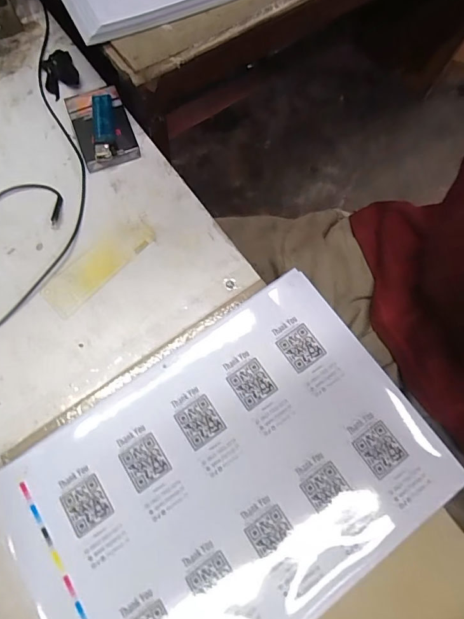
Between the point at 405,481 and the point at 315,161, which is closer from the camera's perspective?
the point at 405,481

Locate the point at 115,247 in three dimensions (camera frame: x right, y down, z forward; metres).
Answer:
(-0.119, -0.064, 0.399)

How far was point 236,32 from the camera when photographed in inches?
15.19

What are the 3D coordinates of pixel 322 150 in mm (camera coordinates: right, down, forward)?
(282, -507, 1279)

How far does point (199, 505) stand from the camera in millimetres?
342

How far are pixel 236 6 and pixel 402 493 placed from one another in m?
0.473

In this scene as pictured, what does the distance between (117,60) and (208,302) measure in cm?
25.2

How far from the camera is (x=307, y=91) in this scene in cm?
136.2

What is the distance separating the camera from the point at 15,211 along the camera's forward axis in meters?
0.400

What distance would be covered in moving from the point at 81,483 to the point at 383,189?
1164mm

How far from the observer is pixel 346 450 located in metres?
0.363

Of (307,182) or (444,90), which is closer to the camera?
(307,182)

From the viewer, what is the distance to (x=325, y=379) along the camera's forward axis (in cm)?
37.6

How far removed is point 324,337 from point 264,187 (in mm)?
912

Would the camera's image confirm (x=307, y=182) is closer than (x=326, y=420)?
No

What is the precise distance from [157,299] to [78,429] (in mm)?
133

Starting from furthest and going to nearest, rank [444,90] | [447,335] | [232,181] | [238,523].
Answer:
1. [444,90]
2. [232,181]
3. [447,335]
4. [238,523]

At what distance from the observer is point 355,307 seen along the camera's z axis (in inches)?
20.06

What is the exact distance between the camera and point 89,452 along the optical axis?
1.130 ft

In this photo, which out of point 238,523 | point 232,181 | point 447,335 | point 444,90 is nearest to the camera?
point 238,523

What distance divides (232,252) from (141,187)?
0.403 ft

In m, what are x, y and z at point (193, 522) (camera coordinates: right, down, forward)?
(-0.032, 0.162, 0.339)

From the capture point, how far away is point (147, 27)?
368mm
